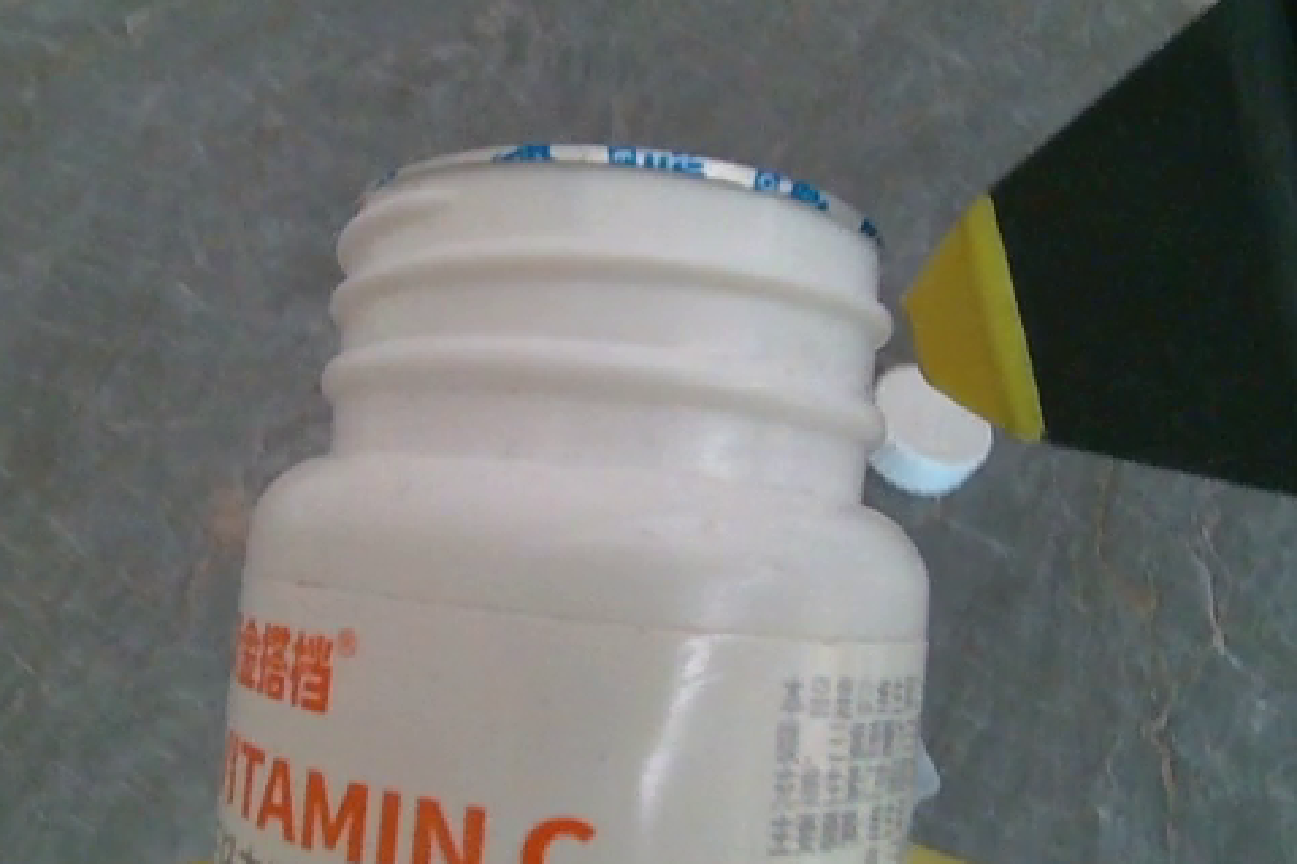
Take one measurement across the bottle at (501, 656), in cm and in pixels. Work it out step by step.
True size ~ 4.2 cm
Edge pixels: (241, 612), (919, 728)
Apparent size = sqrt((919 - 241)**2 + (728 - 612)**2) = 688 px
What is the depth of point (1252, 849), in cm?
30.4
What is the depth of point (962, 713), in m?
0.307
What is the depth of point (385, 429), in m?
0.063
